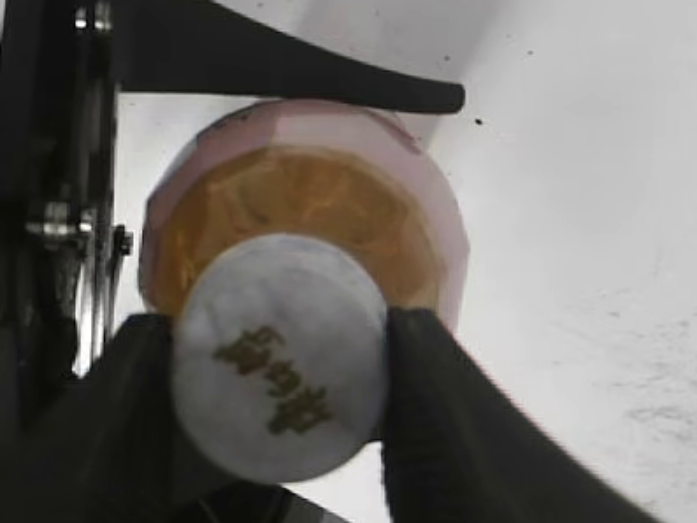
From the tips of the fingers, how far is it to the round grey-white cap? Approximately 1.6 cm
